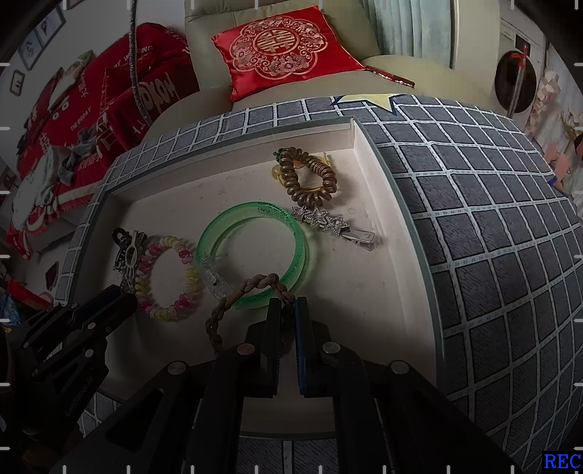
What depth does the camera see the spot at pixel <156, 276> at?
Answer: Roughly 0.163 metres.
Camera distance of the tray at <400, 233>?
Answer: The depth is 0.119 metres.
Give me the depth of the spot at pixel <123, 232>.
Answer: It's 0.174 metres away.
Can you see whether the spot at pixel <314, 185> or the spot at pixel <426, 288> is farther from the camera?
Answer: The spot at pixel <314, 185> is deeper.
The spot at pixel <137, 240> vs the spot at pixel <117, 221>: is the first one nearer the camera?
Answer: yes
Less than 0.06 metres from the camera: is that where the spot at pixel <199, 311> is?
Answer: no
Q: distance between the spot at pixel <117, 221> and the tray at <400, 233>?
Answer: 0.293 metres or so.
